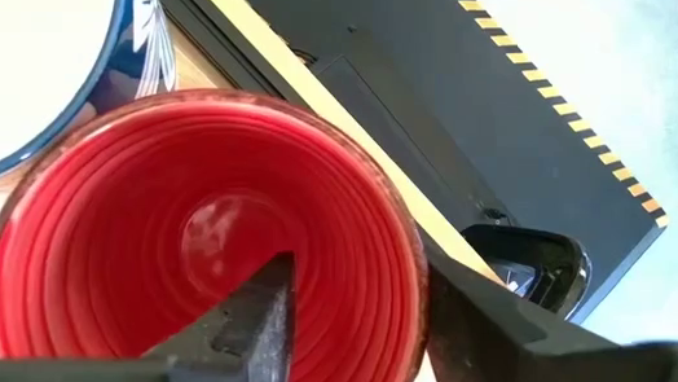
Is the gripper located right or left of the white flowered mug @ (x=35, y=48) in the camera view?
Options: right | left
=> right
in this photo, which way does the white flowered mug @ (x=35, y=48) have to slide to end up at the red-lined mug @ (x=199, y=220): right or left?
Options: right | left
=> right
Using the wrist camera's axes, express the position of the blue mug @ (x=131, y=74) relative to the white flowered mug @ (x=35, y=48) as left/right, up/down and forward/back distances.
=> Right by 0.012 m; down by 0.001 m; forward by 0.011 m.
Would getting the red-lined mug @ (x=199, y=220) to the blue mug @ (x=131, y=74) involve moving it closer to the camera or farther from the camera?
Options: farther | closer
=> closer
With the white flowered mug @ (x=35, y=48) as the reference, is the red-lined mug @ (x=199, y=220) down or up on screen?
Options: up | down
=> down
